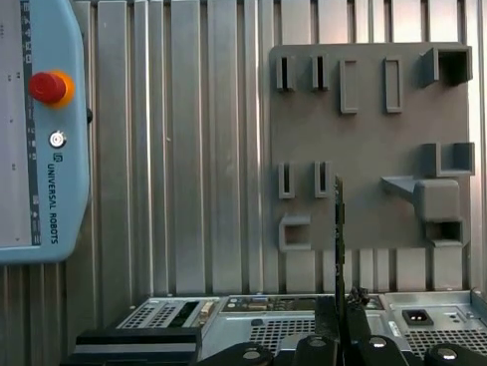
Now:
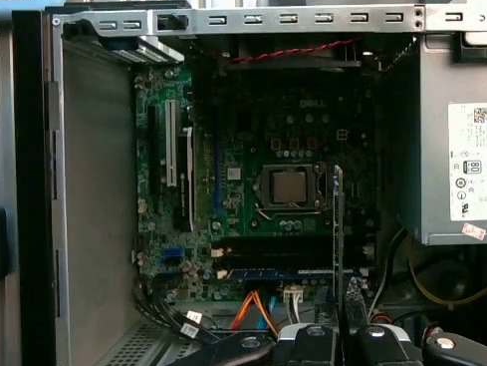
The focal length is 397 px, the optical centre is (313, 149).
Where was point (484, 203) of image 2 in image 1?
out of view
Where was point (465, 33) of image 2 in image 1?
out of view
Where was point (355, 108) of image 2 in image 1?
hidden
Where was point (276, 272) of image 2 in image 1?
out of view
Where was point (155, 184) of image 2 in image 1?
out of view
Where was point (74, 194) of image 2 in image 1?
out of view
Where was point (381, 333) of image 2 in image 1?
on the gripper
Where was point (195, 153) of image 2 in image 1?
out of view
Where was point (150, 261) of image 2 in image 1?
out of view
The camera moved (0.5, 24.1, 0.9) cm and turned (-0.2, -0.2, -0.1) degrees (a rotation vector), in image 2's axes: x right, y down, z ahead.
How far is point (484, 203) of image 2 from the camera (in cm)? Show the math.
In image 1: out of view, so can't triangulate
Estimated depth ≈ 26.1 cm
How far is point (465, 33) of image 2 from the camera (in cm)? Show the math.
In image 1: out of view, so can't triangulate
Estimated depth ≈ 24.8 cm
